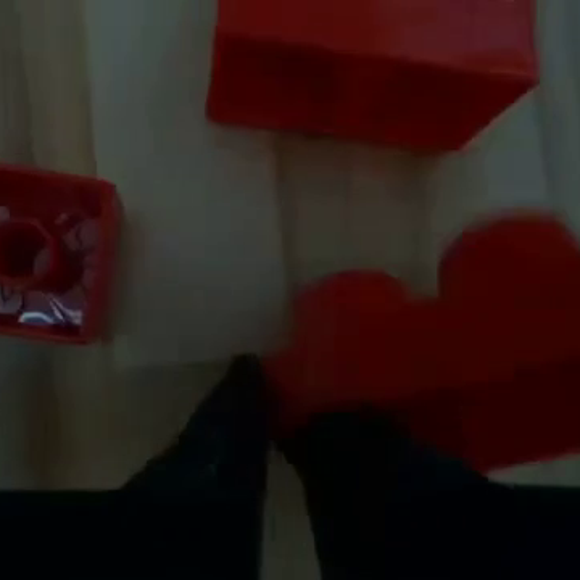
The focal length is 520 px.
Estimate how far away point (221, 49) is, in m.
0.101
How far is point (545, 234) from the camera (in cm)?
9.8
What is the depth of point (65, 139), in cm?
12.2
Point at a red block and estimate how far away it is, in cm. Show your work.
Location: (379, 71)
Edges: (213, 76), (535, 76)
Size in pixels = 535 - 213 = 322 px
Real size ≈ 6.4 cm
Distance = focal length × real size / size in pixels = 520 × 6.4 / 322 = 10.3 cm
